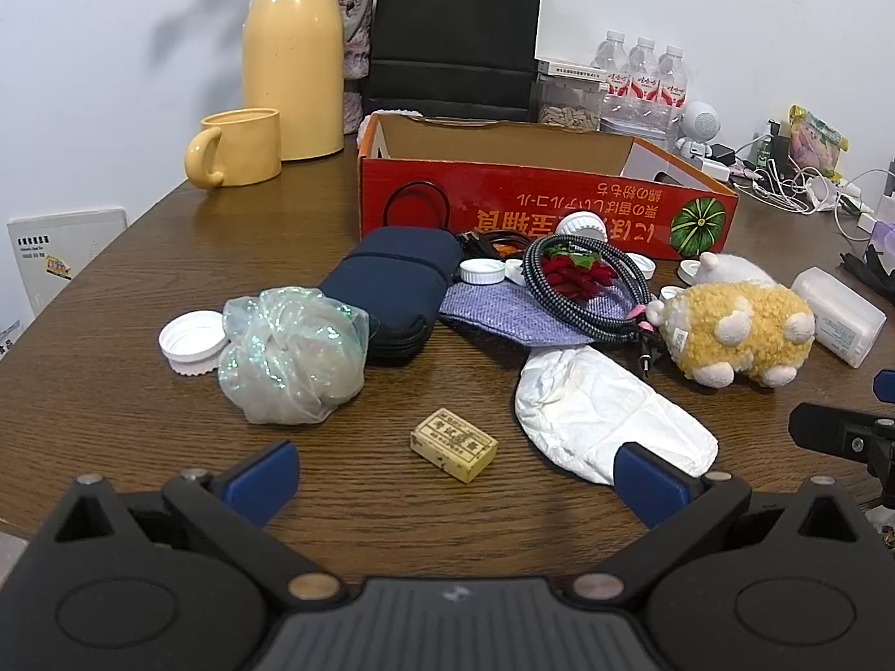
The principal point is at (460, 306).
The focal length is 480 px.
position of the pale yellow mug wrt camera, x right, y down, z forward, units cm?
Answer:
(-24.3, -20.0, 46.0)
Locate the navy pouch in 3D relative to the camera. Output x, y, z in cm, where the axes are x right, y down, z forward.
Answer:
(-3.4, -3.2, 27.0)
